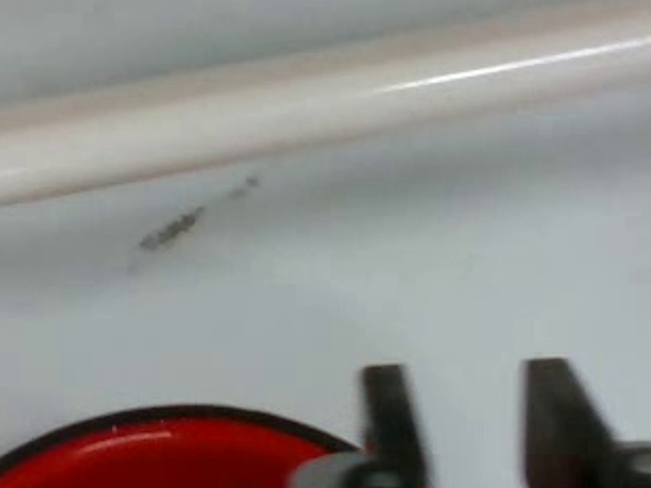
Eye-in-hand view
What's the distance to the spot at [240, 340] from the camera position, in cm? Don't use digits.
Thirty-five centimetres

How much distance separates the camera from the spot at [162, 32], in cm? Don't use digits.
Thirty-seven centimetres

Please tell me the depth of the spot at [261, 94] as seen from the camera. Give it in cm. Don't use digits.
Twenty-four centimetres

At what distance from the camera does the spot at [94, 257] appear, in cm? Don't use digits.
Thirty-five centimetres

Are the camera and the spot at [514, 130] separated by more than 20 centimetres? Reply YES or NO.
YES

Give me the range from the camera to the spot at [346, 162]. Give it in cm. Don't use digits.
Thirty-seven centimetres

What's the camera depth reading for the spot at [603, 155], in cm? Don't use digits.
Thirty-eight centimetres

